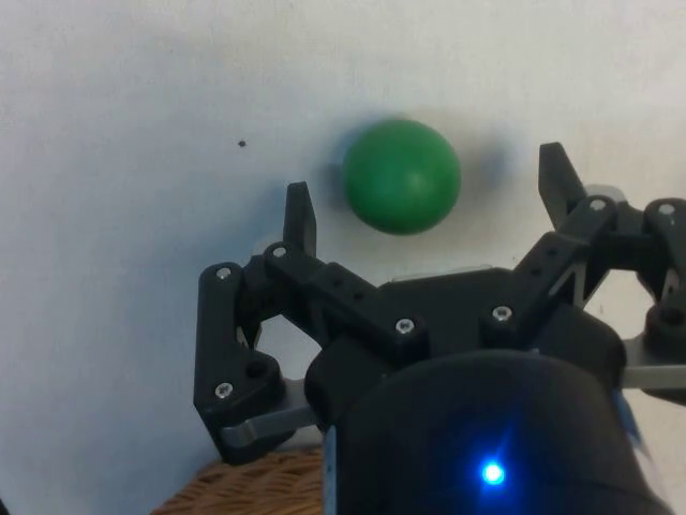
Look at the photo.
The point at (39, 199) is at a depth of 26.4 cm.
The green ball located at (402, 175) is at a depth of 22.6 cm.
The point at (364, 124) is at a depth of 25.4 cm.
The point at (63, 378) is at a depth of 32.0 cm.
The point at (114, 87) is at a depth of 24.0 cm.
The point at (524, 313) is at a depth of 13.3 cm.
